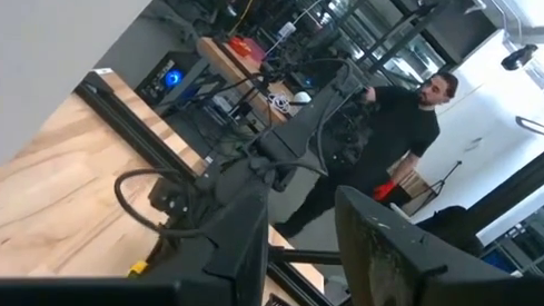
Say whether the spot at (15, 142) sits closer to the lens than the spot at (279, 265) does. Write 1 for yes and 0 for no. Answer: 1
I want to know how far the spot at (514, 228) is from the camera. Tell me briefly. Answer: 4.243 meters, roughly.
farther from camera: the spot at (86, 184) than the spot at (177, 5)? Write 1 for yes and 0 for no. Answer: 0
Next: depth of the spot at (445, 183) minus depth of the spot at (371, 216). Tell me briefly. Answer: The spot at (445, 183) sits 4.378 meters further back.
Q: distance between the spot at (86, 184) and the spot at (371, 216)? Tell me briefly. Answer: Looks like 0.576 meters.
